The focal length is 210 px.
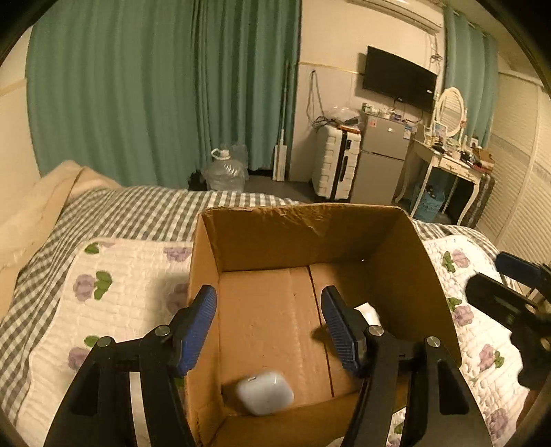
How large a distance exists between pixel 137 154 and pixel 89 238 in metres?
1.063

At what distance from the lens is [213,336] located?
18.6 cm

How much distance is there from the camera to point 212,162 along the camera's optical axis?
1380 mm

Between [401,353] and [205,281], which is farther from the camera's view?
[205,281]

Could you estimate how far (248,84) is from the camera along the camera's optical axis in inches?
61.10

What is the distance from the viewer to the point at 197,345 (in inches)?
3.16

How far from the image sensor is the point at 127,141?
3.094 ft

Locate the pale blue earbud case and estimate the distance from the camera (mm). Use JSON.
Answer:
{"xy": [265, 398], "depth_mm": 144}

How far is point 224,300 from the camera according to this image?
23.7 centimetres

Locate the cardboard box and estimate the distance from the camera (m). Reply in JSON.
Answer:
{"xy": [406, 274], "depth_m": 0.195}

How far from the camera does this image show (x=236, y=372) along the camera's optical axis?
186 millimetres

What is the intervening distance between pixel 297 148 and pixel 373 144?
0.744 metres

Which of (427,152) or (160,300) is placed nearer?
(160,300)

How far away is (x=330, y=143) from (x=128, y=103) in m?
1.358

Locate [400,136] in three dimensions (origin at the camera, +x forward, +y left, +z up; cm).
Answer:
(125.6, -102.7, 75.8)

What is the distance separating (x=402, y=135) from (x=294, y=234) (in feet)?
5.368

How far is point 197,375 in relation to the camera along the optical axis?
112 mm

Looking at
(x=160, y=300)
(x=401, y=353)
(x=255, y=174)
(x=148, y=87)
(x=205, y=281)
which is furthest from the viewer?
(x=255, y=174)

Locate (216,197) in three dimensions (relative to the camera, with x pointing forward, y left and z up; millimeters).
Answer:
(378, 93, 69)
